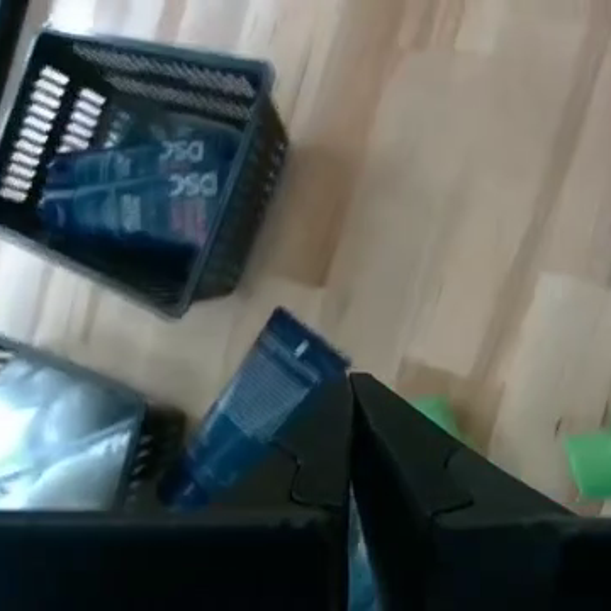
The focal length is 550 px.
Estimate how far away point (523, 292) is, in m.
0.22
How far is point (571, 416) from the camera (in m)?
0.21
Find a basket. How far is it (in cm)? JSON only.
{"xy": [92, 75], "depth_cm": 30.4}
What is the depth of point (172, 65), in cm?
25.4
